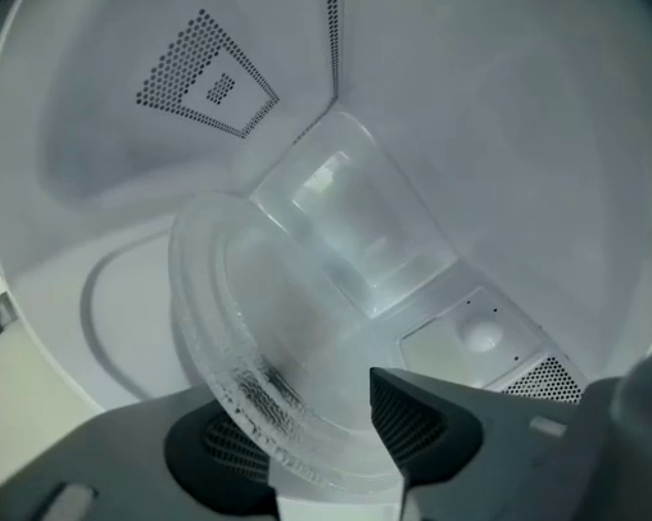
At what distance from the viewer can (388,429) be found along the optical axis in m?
0.07

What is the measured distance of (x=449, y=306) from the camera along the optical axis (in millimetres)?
216

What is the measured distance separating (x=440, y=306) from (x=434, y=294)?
1.03 inches

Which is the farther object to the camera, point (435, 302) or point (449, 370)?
point (435, 302)

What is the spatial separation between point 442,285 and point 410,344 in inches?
3.91

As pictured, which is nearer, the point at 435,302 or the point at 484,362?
the point at 484,362

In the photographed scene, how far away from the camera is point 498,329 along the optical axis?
0.15 m

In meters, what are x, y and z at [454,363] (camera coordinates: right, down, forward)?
(0.131, 0.101, 0.156)

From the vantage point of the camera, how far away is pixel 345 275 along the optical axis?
11.98 inches

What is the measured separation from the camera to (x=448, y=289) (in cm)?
23.7

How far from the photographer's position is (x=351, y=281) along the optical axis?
0.30 meters

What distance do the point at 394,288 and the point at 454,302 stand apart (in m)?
0.10

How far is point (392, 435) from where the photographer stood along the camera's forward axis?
0.208ft

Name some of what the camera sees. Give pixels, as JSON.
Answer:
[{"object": "clear glass turntable plate", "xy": [267, 338]}]

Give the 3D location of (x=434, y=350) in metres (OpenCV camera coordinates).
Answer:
(0.122, 0.100, 0.185)

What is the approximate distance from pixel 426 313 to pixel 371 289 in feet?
0.32

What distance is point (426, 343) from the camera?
0.658 feet
